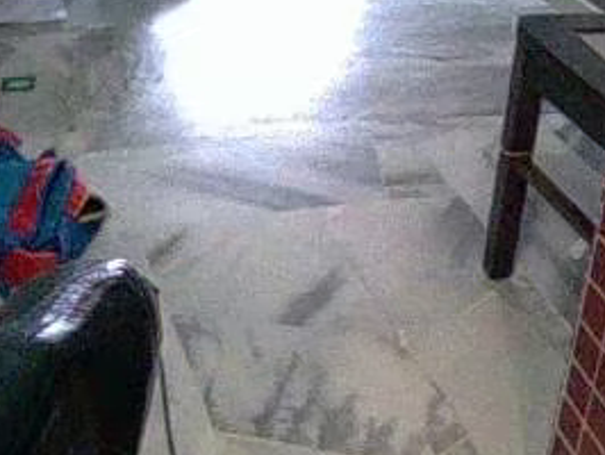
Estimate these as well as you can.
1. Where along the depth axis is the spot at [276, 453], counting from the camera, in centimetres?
about 107.3 cm
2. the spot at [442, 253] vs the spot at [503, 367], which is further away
the spot at [442, 253]
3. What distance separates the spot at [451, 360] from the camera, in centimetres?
about 120.0 cm
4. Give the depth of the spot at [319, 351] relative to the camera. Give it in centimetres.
about 122.0 cm
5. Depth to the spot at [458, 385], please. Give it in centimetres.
about 116.0 cm
